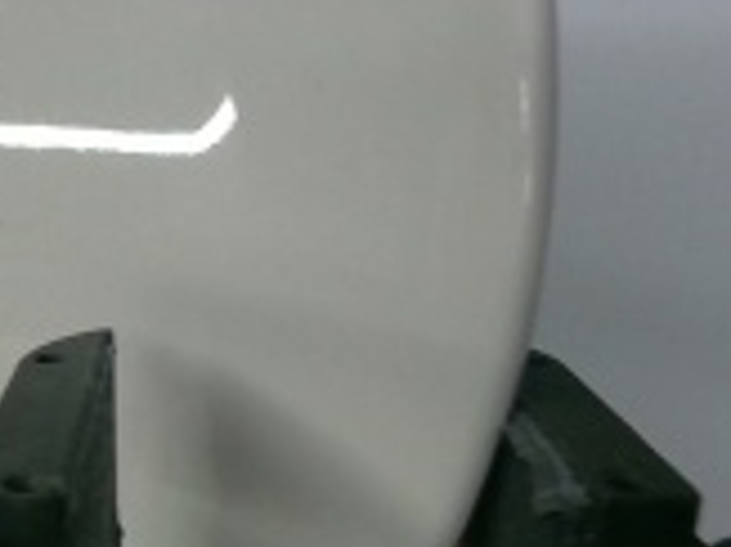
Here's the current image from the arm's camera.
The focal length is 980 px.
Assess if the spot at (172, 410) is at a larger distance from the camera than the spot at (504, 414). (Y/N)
Y
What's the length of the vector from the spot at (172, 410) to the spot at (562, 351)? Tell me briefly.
12.7 cm or so.
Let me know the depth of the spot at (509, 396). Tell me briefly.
Roughly 8.5 cm from the viewpoint.
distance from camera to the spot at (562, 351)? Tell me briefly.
About 22.2 cm.
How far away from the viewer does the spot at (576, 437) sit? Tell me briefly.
Maybe 8.3 cm.
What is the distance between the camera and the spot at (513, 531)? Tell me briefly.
8.5 cm from the camera.
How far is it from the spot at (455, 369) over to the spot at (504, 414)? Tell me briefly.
Straight line: 0.6 cm.
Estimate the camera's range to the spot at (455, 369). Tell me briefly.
It's 8.6 cm away.
